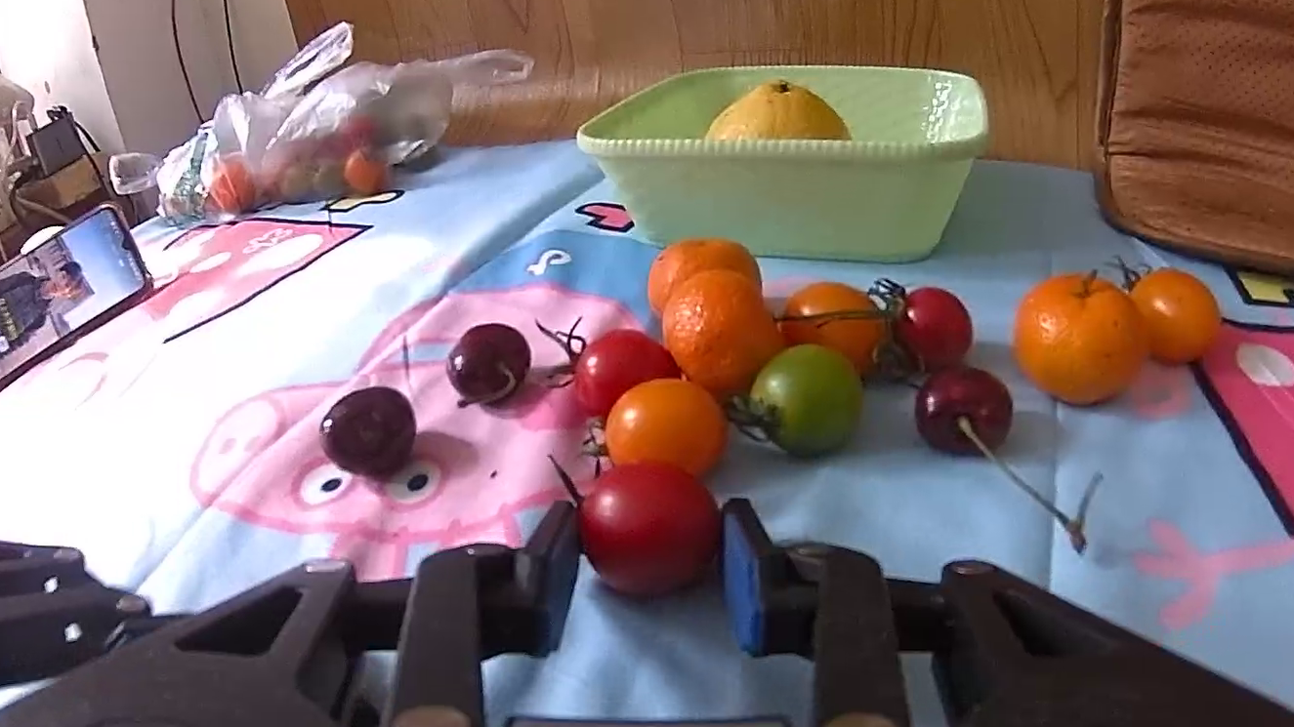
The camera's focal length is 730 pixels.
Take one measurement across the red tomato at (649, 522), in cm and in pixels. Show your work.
Actual size ≈ 2.5 cm
Edge pixels: (644, 461), (657, 597)
Apparent size = sqrt((657 - 644)^2 + (597 - 461)^2) = 137 px
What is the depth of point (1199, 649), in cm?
10.9
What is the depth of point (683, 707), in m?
0.12
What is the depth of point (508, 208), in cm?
35.4
